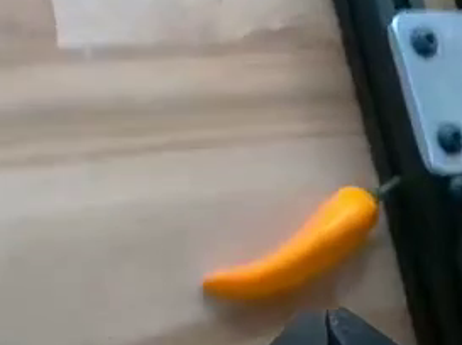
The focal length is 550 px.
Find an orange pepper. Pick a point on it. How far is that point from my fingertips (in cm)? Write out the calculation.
Where the fingertips would meet: at (335, 330), depth ≈ 10.9 cm
Orange pepper: at (293, 249), depth ≈ 16.2 cm
Forward = object depth - fingertip depth = 16.2 - 10.9 = 5.3 cm
Right of the fingertips ≈ -0.7 cm
Down from the fingertips ≈ -1.5 cm
Distance = sqrt(forward^2 + right^2 + down^2) = sqrt(5.3^2 + (-0.7)^2 + (-1.5)^2) = 5.6 cm
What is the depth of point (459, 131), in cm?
16.7
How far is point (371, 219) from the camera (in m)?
0.17
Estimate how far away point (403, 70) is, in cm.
16.7
